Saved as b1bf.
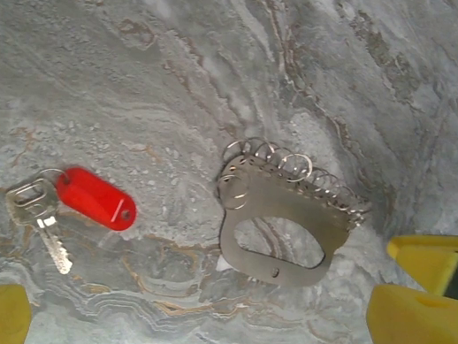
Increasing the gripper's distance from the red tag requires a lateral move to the right.
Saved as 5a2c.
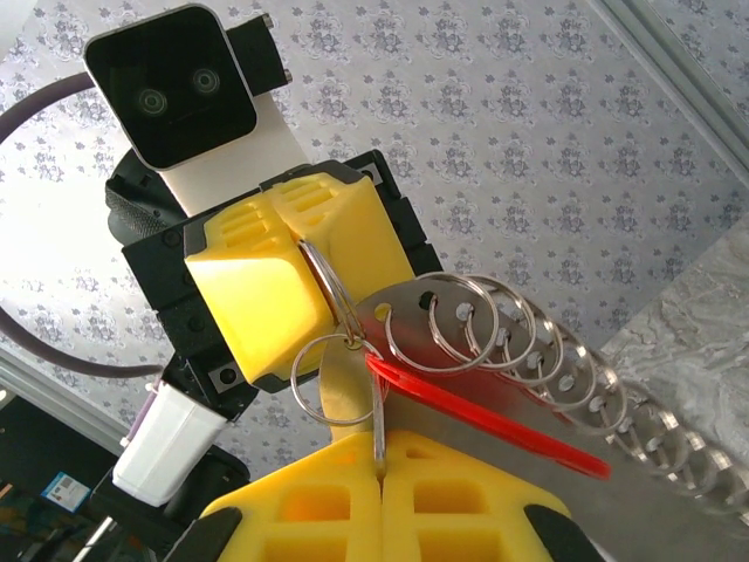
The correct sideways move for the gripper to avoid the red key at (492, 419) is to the left.
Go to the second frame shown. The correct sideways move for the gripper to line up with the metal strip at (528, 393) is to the right.
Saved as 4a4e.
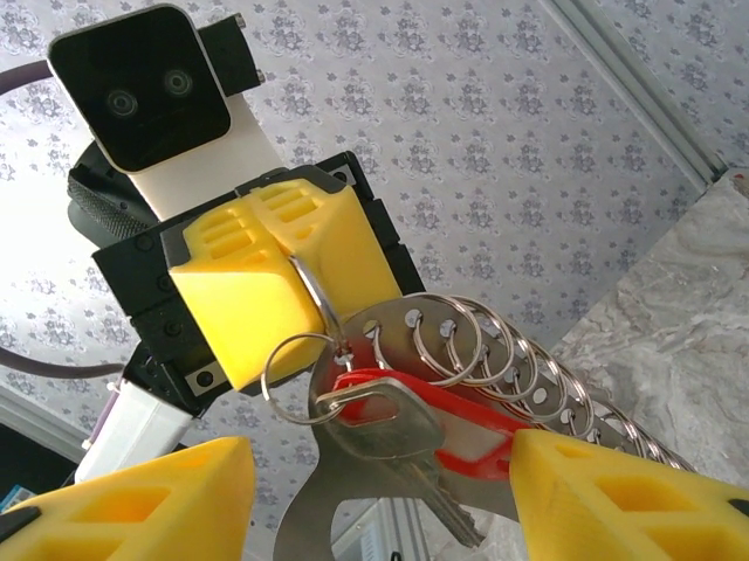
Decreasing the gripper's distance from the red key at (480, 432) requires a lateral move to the right.
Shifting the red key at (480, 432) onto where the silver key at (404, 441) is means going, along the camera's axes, 1.5 cm to the left, 0.1 cm down and 0.1 cm back.
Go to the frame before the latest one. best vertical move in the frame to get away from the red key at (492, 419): down
